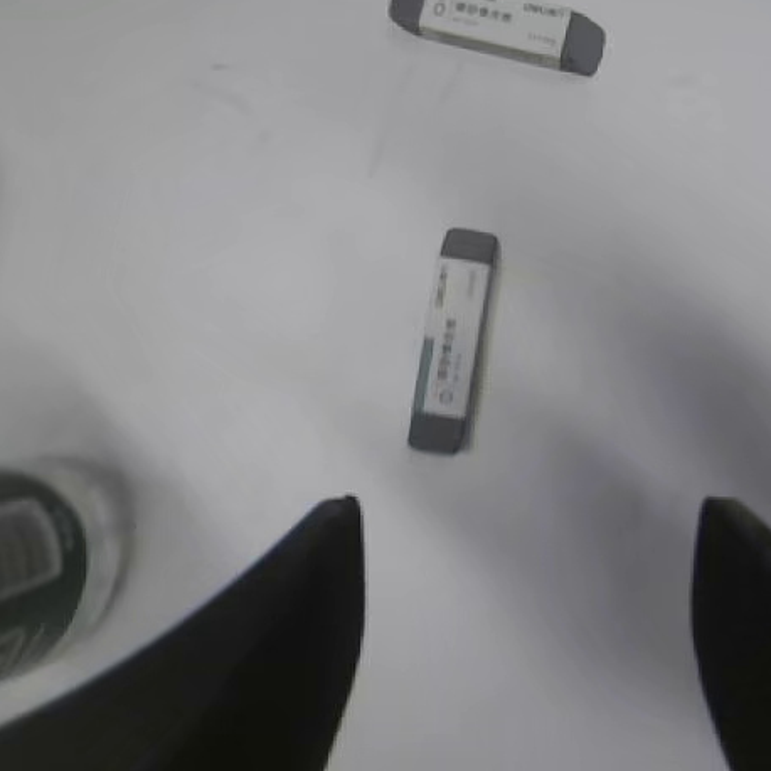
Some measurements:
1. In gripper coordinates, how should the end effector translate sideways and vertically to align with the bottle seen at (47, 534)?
Left by 11.5 cm and down by 4.2 cm.
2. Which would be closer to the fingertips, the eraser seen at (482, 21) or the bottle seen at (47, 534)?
The bottle.
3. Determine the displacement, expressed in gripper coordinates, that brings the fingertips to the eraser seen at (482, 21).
Left by 1.1 cm, up by 7.5 cm and forward by 15.6 cm.
